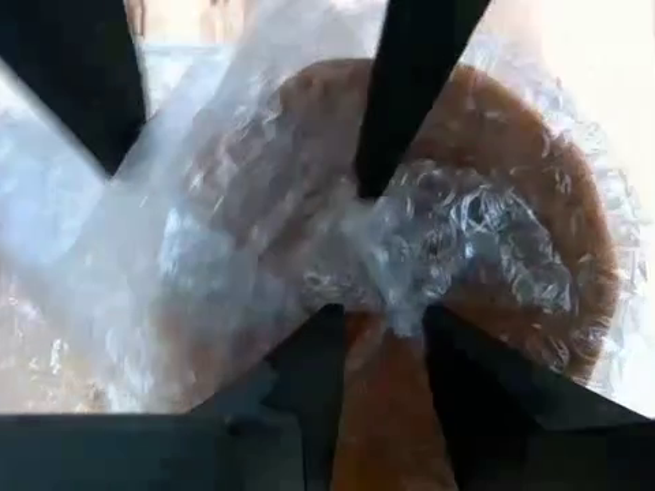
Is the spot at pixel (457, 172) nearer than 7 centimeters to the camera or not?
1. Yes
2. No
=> 2. No
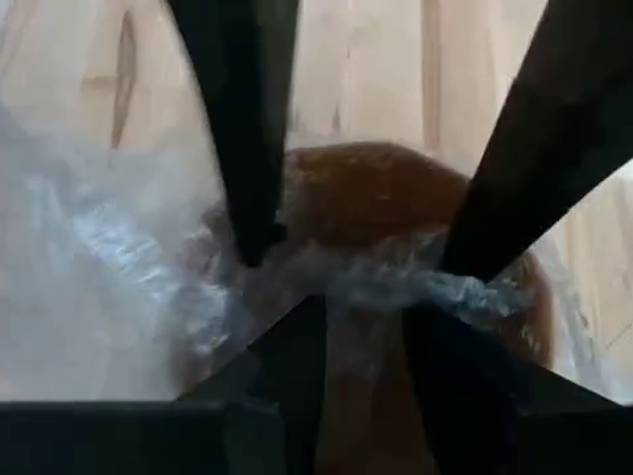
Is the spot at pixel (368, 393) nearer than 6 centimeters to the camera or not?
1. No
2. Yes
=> 1. No
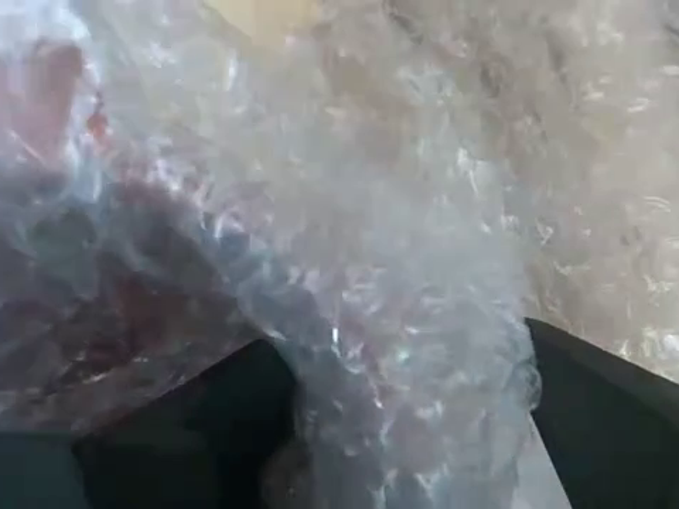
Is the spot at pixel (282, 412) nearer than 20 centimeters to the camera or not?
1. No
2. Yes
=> 2. Yes
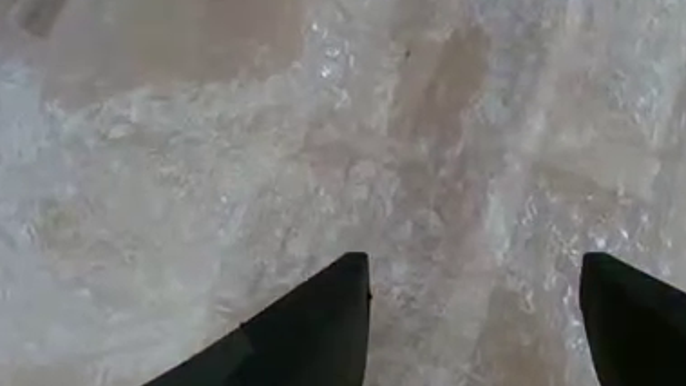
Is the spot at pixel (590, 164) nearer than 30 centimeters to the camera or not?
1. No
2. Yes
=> 2. Yes
